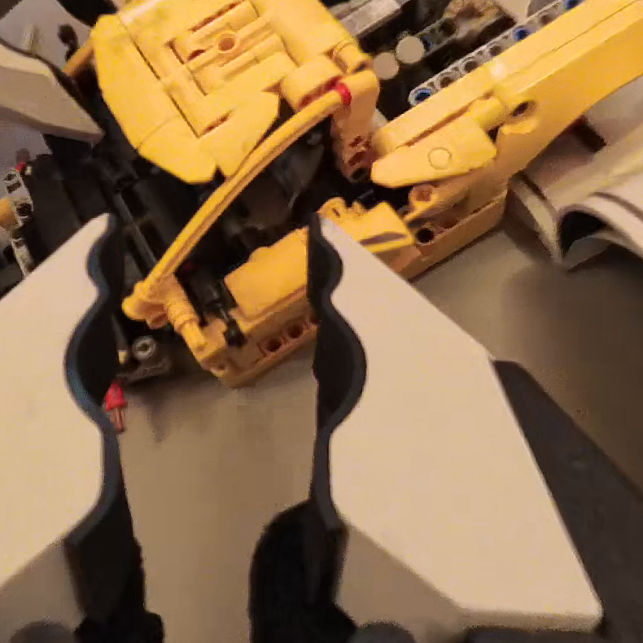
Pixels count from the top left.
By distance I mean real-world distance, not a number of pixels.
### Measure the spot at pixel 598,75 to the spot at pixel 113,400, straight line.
Close to 16.9 cm.

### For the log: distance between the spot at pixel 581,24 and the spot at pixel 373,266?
Close to 10.8 cm.

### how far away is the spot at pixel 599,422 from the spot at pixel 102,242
Around 14.8 cm, point to point.

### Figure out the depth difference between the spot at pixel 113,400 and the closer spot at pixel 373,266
Roughly 9.3 cm.

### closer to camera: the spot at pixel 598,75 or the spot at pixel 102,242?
That's the spot at pixel 102,242.

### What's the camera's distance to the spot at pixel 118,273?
It's 12.5 cm away.

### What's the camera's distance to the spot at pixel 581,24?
It's about 17.9 cm away.

